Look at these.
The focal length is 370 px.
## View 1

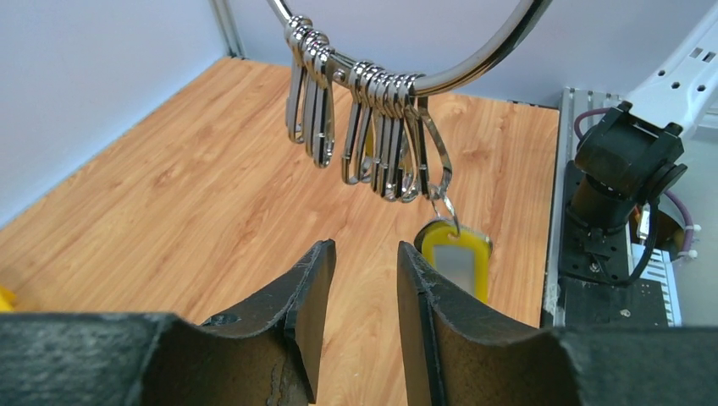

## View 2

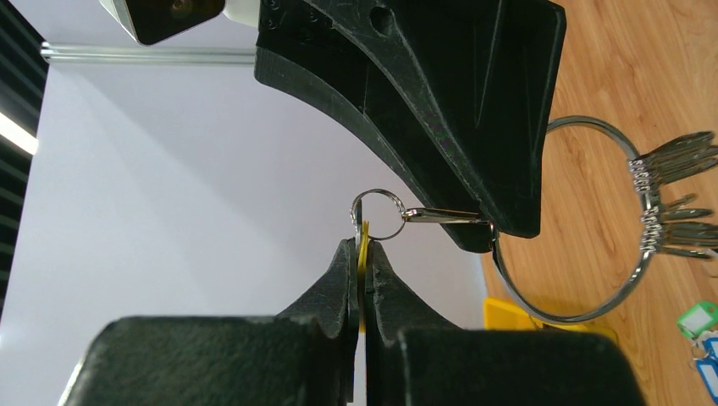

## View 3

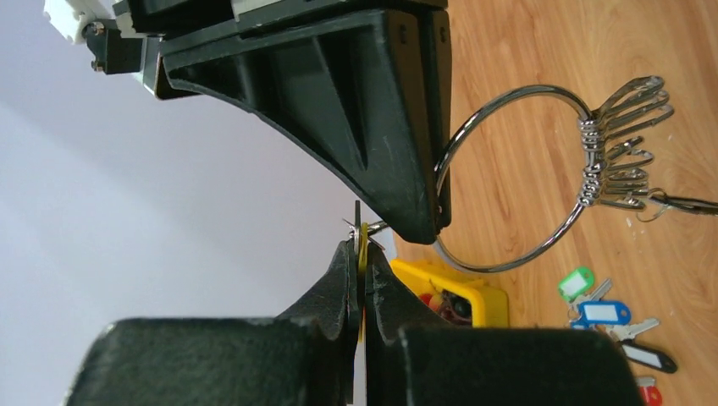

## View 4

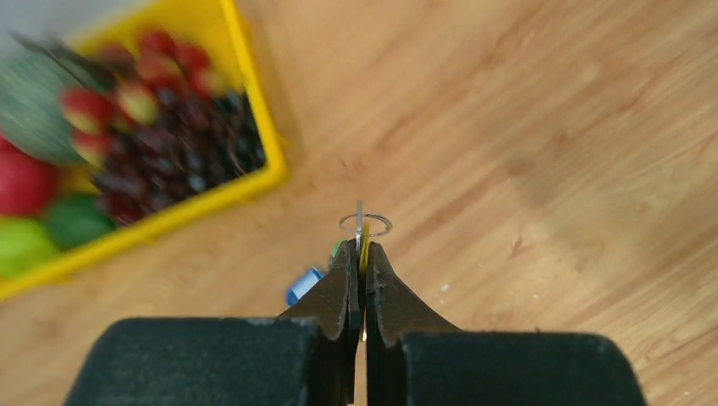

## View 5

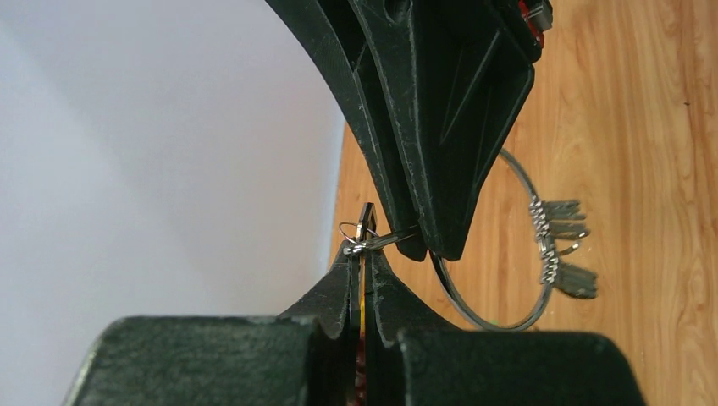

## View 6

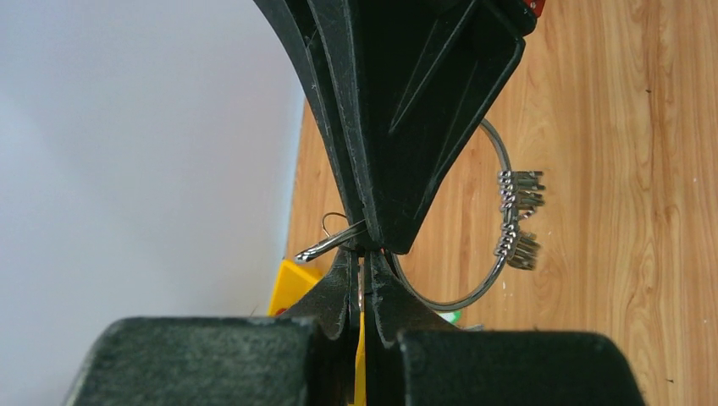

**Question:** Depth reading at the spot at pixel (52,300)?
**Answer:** about 55.2 centimetres

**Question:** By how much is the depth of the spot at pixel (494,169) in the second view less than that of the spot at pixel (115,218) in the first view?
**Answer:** 39.6 centimetres

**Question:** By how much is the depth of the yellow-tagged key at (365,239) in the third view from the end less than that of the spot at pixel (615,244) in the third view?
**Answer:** 20.8 centimetres

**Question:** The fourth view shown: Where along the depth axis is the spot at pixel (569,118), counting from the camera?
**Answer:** about 33.5 centimetres

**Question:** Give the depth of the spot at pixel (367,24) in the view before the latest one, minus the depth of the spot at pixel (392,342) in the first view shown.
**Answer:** -26.5 centimetres

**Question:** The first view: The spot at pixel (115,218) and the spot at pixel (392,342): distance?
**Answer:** about 42.2 centimetres

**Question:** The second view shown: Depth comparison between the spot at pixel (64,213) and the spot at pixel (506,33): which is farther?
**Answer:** the spot at pixel (64,213)

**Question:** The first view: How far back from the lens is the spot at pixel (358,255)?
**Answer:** about 45.0 centimetres

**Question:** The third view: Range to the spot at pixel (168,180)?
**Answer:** about 68.9 centimetres

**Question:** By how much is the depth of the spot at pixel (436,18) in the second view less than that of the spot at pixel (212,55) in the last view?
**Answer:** 61.1 centimetres

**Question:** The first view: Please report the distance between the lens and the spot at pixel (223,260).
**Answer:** about 45.4 centimetres

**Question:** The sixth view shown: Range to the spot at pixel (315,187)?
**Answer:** about 74.3 centimetres

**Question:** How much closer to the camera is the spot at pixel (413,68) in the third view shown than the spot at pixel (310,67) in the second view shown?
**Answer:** 3.7 centimetres

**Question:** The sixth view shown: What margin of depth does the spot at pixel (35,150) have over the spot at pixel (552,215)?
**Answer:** about 15.5 centimetres

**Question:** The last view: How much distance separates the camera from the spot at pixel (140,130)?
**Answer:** about 64.1 centimetres

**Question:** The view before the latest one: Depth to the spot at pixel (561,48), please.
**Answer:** about 46.3 centimetres

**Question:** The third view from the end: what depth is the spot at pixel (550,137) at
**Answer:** about 33.6 centimetres

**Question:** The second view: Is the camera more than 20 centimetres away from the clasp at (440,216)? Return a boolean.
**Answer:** false

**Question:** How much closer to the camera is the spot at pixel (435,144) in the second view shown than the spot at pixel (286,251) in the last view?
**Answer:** 66.4 centimetres

